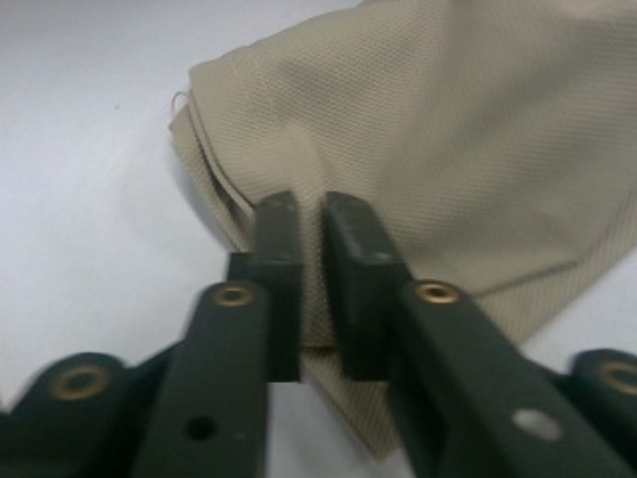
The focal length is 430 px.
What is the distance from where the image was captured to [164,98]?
143 millimetres

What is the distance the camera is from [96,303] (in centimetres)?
11.6

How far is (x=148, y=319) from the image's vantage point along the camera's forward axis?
0.114m

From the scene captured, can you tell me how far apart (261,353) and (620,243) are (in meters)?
0.097

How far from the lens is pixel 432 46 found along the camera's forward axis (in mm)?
128

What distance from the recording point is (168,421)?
0.154 feet

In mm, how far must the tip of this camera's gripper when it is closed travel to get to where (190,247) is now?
35

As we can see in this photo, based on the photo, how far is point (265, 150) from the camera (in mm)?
112

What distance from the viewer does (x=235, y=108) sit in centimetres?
11.4

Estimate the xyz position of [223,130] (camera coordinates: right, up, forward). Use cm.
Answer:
(-2.5, 2.9, 11.3)

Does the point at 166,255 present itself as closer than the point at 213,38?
Yes

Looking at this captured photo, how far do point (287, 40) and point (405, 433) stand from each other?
10.0 cm

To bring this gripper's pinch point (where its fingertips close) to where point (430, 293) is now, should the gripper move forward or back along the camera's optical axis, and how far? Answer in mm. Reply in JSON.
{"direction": "back", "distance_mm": 38}

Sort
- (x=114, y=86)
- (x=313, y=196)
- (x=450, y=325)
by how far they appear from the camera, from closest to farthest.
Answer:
(x=450, y=325) → (x=313, y=196) → (x=114, y=86)

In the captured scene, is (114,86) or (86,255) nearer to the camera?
(86,255)

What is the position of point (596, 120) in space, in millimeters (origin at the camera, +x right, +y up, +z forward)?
(69, 30, 115)

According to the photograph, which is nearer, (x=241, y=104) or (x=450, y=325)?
(x=450, y=325)

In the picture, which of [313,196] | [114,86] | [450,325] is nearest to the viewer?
[450,325]

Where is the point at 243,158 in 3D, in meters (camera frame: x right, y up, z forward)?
(-0.019, 0.021, 0.110)

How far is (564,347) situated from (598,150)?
50 millimetres

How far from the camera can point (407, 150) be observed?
0.389 ft

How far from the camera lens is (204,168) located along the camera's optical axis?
115 mm

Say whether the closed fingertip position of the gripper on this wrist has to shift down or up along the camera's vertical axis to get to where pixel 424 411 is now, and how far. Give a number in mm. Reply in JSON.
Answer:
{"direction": "down", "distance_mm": 21}

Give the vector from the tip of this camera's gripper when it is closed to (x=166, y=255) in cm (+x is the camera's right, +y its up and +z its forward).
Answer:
(-4.2, 0.2, 0.8)

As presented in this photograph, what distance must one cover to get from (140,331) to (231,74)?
0.243ft

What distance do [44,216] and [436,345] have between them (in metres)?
0.123

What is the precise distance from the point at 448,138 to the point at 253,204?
5.4 cm
